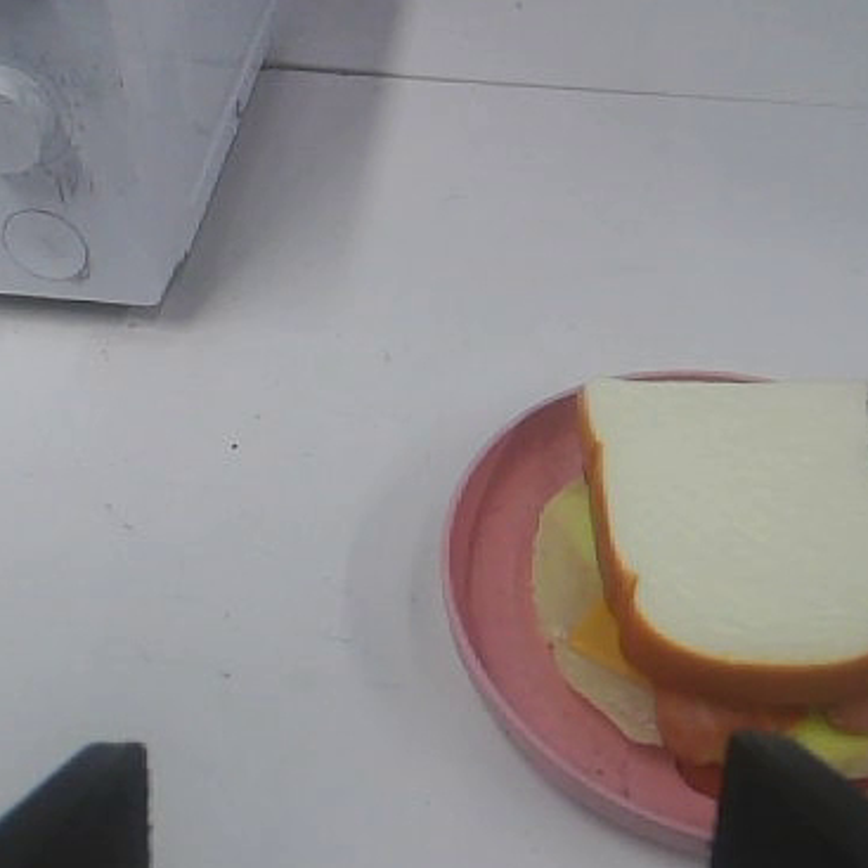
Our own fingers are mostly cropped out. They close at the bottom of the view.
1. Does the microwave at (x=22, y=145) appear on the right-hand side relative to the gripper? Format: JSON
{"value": false}
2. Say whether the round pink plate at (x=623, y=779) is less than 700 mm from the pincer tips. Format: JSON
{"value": true}
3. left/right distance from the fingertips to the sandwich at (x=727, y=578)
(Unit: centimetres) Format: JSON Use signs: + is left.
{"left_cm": -10.2}
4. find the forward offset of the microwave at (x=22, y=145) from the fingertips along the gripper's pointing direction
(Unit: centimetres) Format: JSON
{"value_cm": 36.9}
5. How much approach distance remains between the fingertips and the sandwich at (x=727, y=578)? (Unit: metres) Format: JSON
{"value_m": 0.250}
